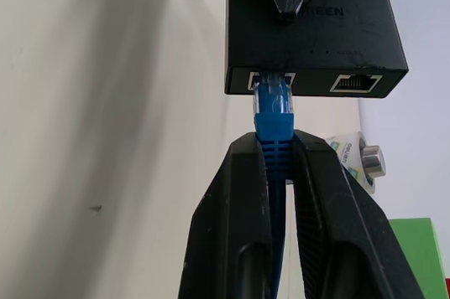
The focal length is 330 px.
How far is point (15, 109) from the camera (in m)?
0.142
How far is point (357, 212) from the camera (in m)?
0.064
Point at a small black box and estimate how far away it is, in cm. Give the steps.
Location: (341, 49)
Opposite edges: (227, 27), (397, 31)
Size in pixels = √((397 - 227)² + (31 - 27)²) = 170 px
Actual size ≈ 5.8 cm
Distance from the camera = focal length × actual size / size in pixels = 330 × 5.8 / 170 = 11.3 cm
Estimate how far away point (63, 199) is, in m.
0.153
